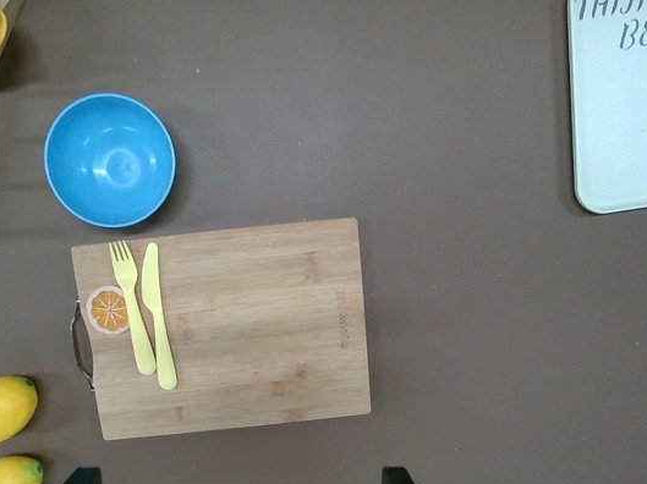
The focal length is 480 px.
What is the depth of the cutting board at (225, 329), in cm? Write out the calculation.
True span ≈ 32.2 cm
Edge pixels: (90, 342), (363, 316)
Apparent span = sqrt((363 - 90)^2 + (342 - 316)^2) = 274 px
Distance = focal length * true span / apparent span = 480 * 32.2 / 274 = 56.4 cm
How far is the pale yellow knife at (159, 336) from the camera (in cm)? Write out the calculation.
True span ≈ 16.5 cm
Edge pixels: (146, 250), (167, 389)
Apparent span = sqrt((167 - 146)^2 + (389 - 250)^2) = 141 px
Distance = focal length * true span / apparent span = 480 * 16.5 / 141 = 56.2 cm
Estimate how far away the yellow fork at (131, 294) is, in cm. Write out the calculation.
True span ≈ 15.7 cm
Edge pixels: (118, 241), (150, 373)
Apparent span = sqrt((150 - 118)^2 + (373 - 241)^2) = 136 px
Distance = focal length * true span / apparent span = 480 * 15.7 / 136 = 55.4 cm
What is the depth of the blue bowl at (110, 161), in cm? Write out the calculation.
True span ≈ 13.5 cm
Edge pixels: (79, 99), (139, 220)
Apparent span = sqrt((139 - 79)^2 + (220 - 99)^2) = 135 px
Distance = focal length * true span / apparent span = 480 * 13.5 / 135 = 48.0 cm
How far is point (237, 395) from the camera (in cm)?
57.0
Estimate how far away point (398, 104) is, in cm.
53.8
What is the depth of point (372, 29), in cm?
52.6
